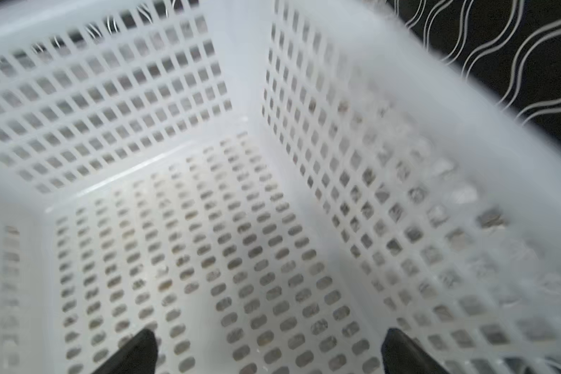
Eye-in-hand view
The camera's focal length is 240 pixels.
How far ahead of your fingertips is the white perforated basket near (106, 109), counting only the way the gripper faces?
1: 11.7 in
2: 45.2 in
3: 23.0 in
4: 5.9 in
4: 5.9 in
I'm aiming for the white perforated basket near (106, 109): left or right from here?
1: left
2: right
1: left
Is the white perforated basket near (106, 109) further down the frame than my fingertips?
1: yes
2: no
2: no
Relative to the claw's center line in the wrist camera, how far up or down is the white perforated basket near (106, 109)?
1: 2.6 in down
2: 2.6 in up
2: 2.6 in up
